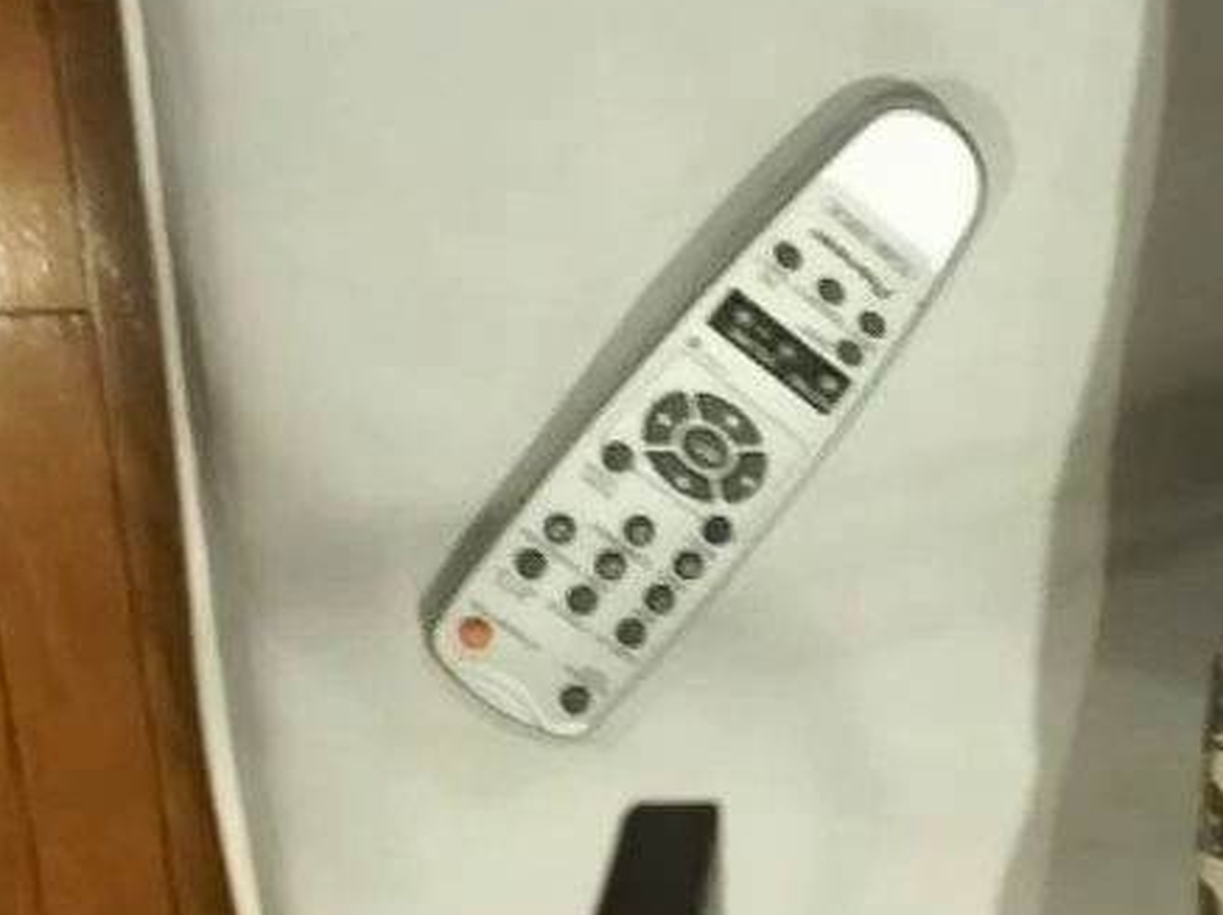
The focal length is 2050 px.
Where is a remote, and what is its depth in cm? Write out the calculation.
Location: (633, 521)
Endpoints: (477, 695), (970, 141)
Apparent span = sqrt((970 - 477)**2 + (695 - 141)**2) = 742 px
True span ~ 17.1 cm
Depth = focal length * true span / apparent span = 2050 * 17.1 / 742 = 47.2 cm
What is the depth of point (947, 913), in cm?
52.6
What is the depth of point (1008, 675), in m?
0.509
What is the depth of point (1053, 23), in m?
0.459
